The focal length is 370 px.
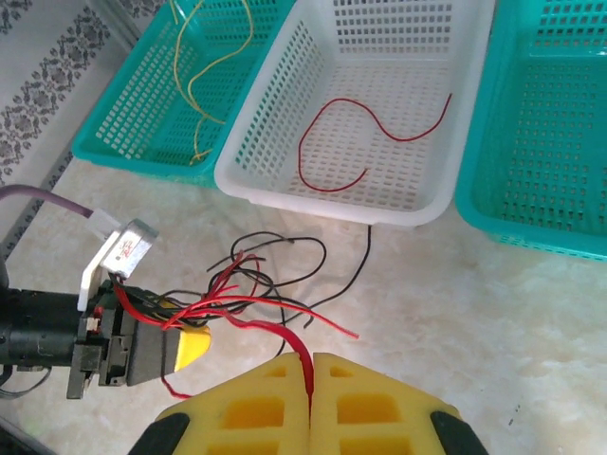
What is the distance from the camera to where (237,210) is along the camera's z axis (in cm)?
53.6

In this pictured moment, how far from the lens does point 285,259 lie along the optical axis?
480mm

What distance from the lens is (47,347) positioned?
26.3 cm

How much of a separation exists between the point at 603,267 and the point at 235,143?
1.368ft

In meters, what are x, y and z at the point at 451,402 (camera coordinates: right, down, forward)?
(0.144, 0.166, 0.359)

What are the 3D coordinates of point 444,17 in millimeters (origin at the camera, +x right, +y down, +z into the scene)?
(187, -285, 491)

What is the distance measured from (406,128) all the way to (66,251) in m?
0.56

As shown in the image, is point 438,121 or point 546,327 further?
point 438,121

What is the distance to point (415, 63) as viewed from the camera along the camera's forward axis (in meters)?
0.54

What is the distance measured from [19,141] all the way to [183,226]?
41.2 cm

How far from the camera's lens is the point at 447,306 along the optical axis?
398 mm

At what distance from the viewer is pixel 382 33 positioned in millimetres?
539

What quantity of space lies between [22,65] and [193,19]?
0.33 m

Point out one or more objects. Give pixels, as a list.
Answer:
- red cable [296, 343]

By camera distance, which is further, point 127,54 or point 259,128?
point 127,54

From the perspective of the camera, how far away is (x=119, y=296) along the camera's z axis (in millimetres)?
282

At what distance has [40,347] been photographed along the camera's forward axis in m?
0.26

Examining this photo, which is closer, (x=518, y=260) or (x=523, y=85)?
(x=518, y=260)
